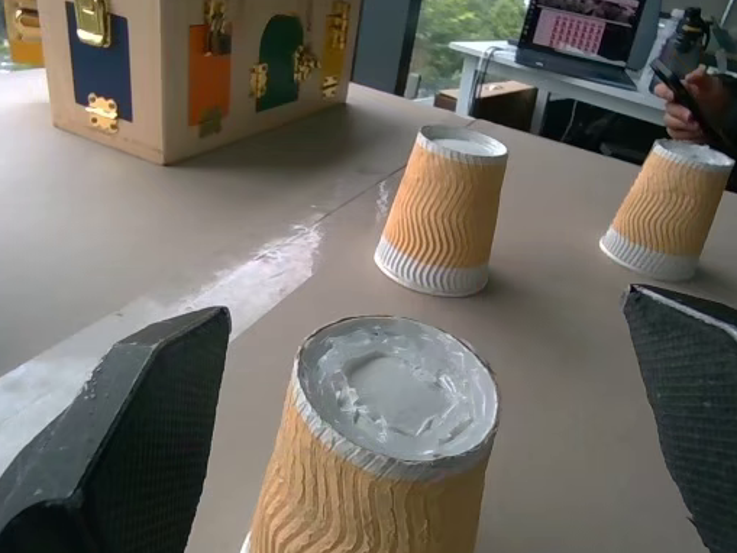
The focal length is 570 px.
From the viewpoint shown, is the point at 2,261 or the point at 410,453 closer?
the point at 410,453

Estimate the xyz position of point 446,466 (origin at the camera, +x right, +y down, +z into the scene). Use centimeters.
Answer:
(1.7, 4.2, 12.5)

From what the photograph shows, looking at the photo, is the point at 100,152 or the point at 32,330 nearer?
the point at 32,330

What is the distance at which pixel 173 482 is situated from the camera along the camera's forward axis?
7.5 cm

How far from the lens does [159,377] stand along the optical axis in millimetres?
73

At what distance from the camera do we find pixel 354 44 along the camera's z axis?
0.63m

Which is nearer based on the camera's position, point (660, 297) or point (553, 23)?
point (660, 297)

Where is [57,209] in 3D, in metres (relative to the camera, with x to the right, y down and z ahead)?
(-0.193, -0.042, 0.355)

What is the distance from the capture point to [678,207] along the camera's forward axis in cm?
39.2

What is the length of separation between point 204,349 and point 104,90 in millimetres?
407

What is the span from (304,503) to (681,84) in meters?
0.92

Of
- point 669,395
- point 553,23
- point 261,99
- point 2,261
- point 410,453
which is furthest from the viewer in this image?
point 553,23

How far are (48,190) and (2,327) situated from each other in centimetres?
14.7

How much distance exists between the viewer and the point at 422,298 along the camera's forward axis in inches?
13.12

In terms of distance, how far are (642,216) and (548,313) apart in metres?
0.12

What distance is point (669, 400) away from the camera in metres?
0.09

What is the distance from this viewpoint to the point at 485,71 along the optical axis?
1388 mm

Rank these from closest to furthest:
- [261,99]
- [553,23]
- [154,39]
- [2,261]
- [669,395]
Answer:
[669,395], [2,261], [154,39], [261,99], [553,23]

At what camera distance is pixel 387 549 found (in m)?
0.13

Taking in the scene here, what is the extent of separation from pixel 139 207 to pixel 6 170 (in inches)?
3.95

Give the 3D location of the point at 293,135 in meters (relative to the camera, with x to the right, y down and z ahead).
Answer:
(-0.070, -0.132, 0.539)

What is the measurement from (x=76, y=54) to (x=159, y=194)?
13.5 cm

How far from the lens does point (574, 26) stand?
1.41m
